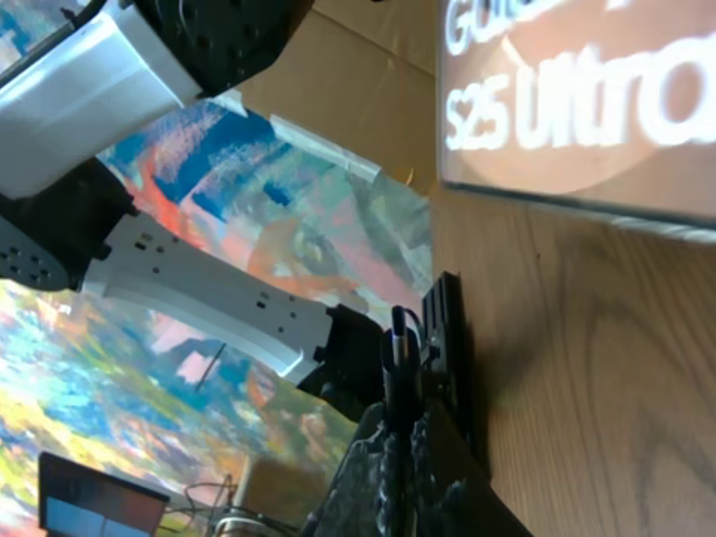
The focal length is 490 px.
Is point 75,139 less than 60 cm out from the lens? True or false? True.
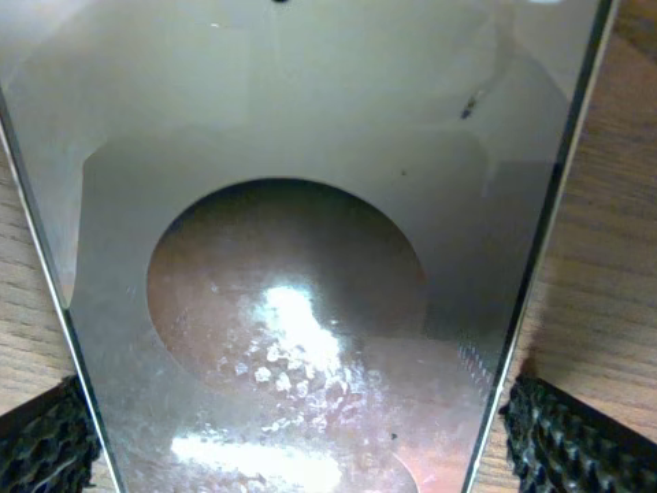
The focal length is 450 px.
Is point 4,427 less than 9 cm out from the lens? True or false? True.
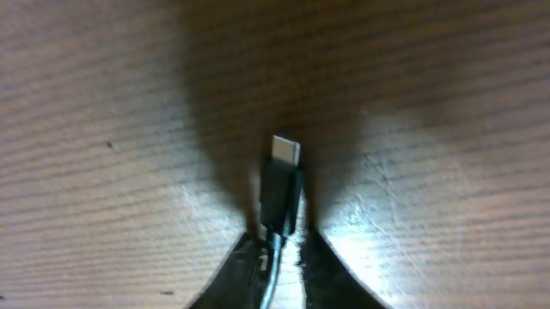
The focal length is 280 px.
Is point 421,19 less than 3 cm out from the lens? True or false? False.
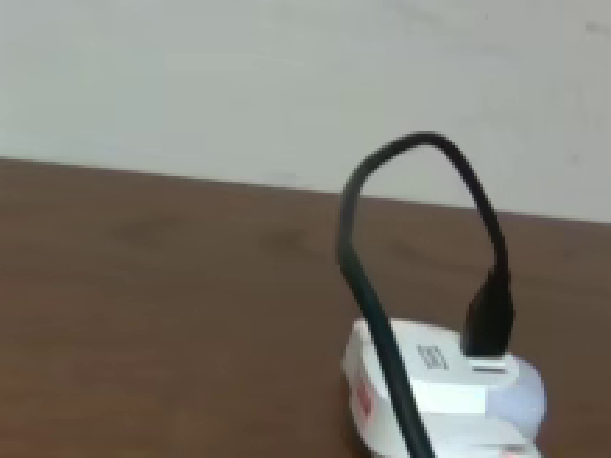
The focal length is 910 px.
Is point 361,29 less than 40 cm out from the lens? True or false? False.
